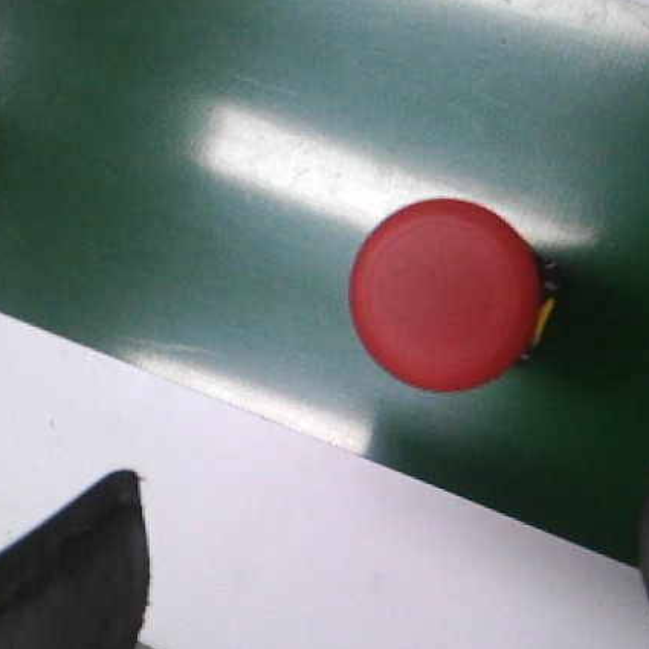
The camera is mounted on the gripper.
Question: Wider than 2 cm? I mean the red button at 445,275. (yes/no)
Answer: Yes

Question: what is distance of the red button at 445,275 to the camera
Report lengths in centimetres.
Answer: 13.0 cm

